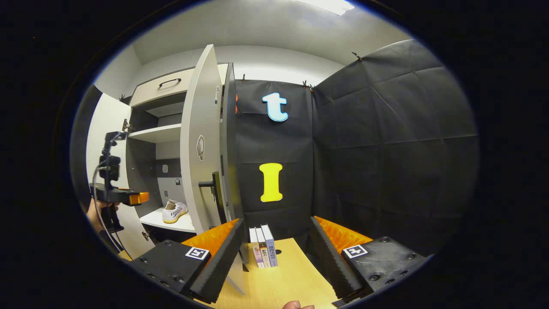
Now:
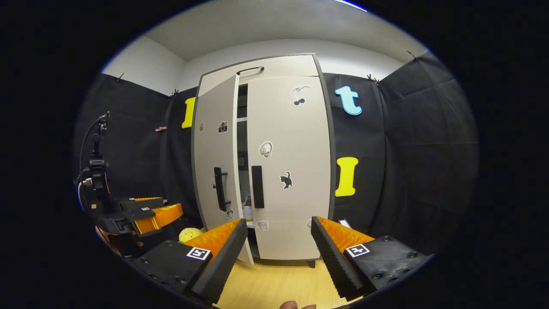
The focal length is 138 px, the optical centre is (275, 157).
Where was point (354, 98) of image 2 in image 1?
[282, 104]
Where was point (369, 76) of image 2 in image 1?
[304, 82]
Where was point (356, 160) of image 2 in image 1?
[280, 166]
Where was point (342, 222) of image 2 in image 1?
[263, 227]
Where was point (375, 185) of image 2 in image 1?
[305, 189]
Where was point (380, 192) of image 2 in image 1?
[312, 196]
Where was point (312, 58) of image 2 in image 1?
[227, 67]
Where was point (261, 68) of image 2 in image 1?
[179, 79]
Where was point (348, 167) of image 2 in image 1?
[272, 173]
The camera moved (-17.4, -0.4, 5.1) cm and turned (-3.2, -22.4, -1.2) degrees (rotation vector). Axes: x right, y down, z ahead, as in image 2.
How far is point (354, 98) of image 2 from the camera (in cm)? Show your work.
Same point in image 1: (282, 104)
Lens distortion: too large to triangulate
Depth ≈ 88.8 cm
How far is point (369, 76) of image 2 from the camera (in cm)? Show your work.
Same point in image 1: (304, 82)
Lens distortion: too large to triangulate
Depth ≈ 85.8 cm
